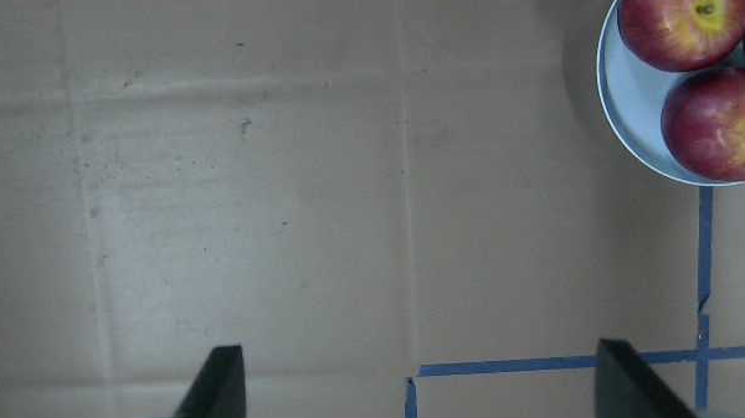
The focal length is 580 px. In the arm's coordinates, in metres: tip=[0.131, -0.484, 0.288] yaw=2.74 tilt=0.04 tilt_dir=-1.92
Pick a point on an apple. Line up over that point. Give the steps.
Apple: at (684, 11)
Spot straight below the gripper: (393, 202)
Error right in the image: about 0.181 m
Error up in the image: about 0.128 m
Image right, in the arm's axes = (cos(yaw), sin(yaw)) = (cos(2.74), sin(2.74)) = (-0.920, 0.391)
Image up, in the arm's axes = (-sin(yaw), cos(yaw)) = (-0.391, -0.920)
Move = error right * image right + error up * image up = 0.181 * (-0.920, 0.391) + 0.128 * (-0.391, -0.920) = (-0.217, -0.047) m
New position = tip + move = (0.131, -0.484) + (-0.217, -0.047) = (-0.086, -0.531) m
Length of the move = sqrt((-0.217)^2 + (-0.047)^2) = 0.222 m
Already lined up (within 0.02 m)? 0.222 >= 0.02, so no
